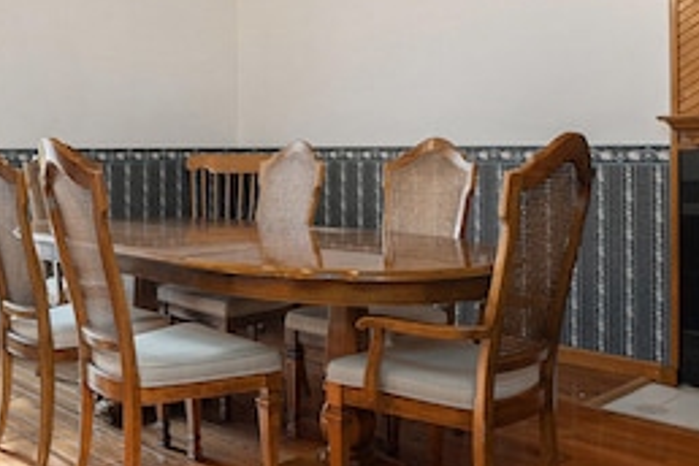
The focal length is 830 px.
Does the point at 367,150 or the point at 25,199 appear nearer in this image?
the point at 25,199

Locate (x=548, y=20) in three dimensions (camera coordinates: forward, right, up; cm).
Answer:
(420, 97, 107)

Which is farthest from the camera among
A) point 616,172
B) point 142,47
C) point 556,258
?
point 142,47

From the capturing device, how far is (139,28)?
197 inches

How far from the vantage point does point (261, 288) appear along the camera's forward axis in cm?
220

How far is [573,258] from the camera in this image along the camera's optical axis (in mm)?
2296

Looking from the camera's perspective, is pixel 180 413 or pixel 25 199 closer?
pixel 25 199

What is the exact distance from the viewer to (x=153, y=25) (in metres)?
5.08

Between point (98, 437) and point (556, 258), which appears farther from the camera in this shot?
point (98, 437)

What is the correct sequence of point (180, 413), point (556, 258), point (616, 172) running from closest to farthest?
point (556, 258) < point (180, 413) < point (616, 172)

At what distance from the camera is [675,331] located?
3915 mm

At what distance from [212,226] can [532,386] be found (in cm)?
153

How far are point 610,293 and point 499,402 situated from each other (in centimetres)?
213

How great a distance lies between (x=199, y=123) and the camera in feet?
17.8

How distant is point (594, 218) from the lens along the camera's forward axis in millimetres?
4121

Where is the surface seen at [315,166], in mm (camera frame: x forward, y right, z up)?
(3553, -158, 292)

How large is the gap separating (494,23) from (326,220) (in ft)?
5.40

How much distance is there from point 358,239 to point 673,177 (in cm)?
170

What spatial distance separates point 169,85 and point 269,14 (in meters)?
0.85

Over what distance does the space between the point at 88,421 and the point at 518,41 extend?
2.93 metres

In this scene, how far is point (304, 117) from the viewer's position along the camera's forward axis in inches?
209

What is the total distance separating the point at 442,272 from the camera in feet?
6.96

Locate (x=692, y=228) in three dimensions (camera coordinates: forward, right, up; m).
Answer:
(3.82, 1.45, 0.04)
